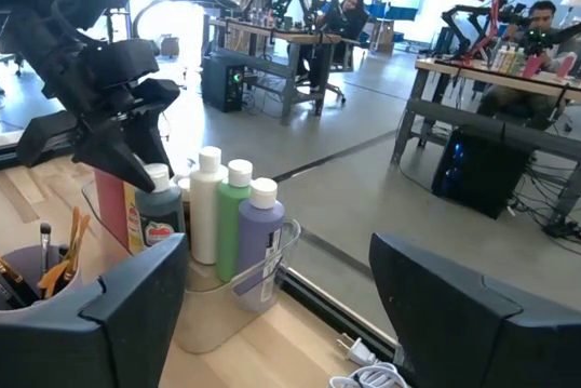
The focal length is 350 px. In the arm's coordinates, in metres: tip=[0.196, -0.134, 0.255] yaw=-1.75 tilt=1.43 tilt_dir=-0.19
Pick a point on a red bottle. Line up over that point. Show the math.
Red bottle: at (109, 205)
Going straight down, the gripper lands: below the picture
Gap right in the picture ≈ -0.182 m
Gap up in the picture ≈ 0.286 m
Picture right, in the arm's axes = (cos(yaw), sin(yaw)) = (cos(-1.75), sin(-1.75)) = (-0.178, -0.984)
Picture up, in the arm's axes = (-sin(yaw), cos(yaw)) = (0.984, -0.178)
Move = gap right × picture right + gap up × picture up = -0.182 × (-0.178, -0.984) + 0.286 × (0.984, -0.178) = (0.314, 0.128) m
Goal = tip + move = (0.196, -0.134) + (0.314, 0.128) = (0.510, -0.006) m
Distance to move = √(0.314² + 0.128²) = 0.339 m
Lined up before the move (within 0.02 m)? 0.339 ≥ 0.02, so no
